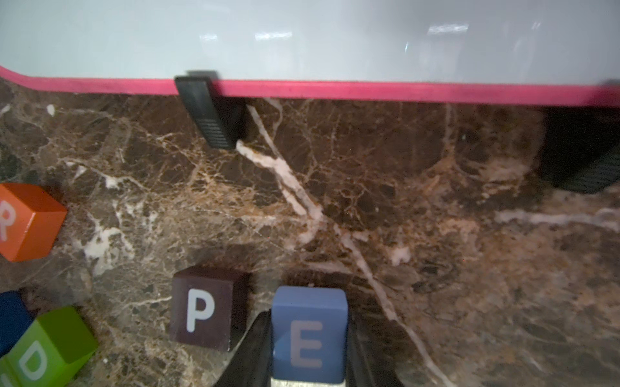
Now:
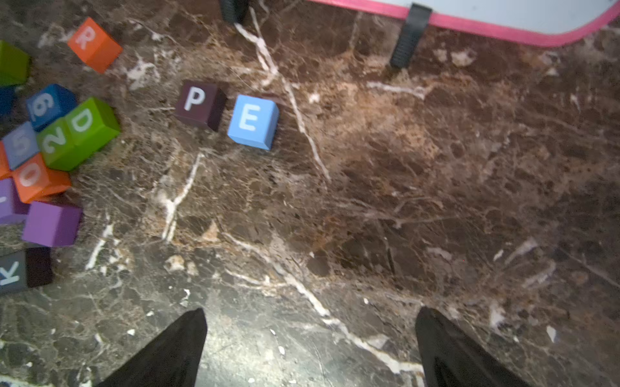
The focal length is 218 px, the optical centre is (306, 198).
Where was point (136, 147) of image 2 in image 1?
[127, 367]
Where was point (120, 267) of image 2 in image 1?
out of view
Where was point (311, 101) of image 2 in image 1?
[396, 261]
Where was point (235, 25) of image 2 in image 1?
[234, 145]
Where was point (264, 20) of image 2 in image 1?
[278, 124]
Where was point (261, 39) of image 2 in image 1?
[280, 160]
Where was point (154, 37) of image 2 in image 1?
[109, 183]
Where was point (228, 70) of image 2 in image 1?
[238, 223]
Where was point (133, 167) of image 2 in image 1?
out of view
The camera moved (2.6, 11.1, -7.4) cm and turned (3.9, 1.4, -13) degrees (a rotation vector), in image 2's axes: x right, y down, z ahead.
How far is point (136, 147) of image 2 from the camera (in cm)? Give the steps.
Same point in image 1: (127, 367)
Lens distortion: small, but non-square pixels can throw off triangulation
Depth by eye ≈ 18.6 cm
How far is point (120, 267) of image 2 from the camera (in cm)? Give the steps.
Same point in image 1: out of view, so can't triangulate
Depth by eye ≈ 17.5 cm
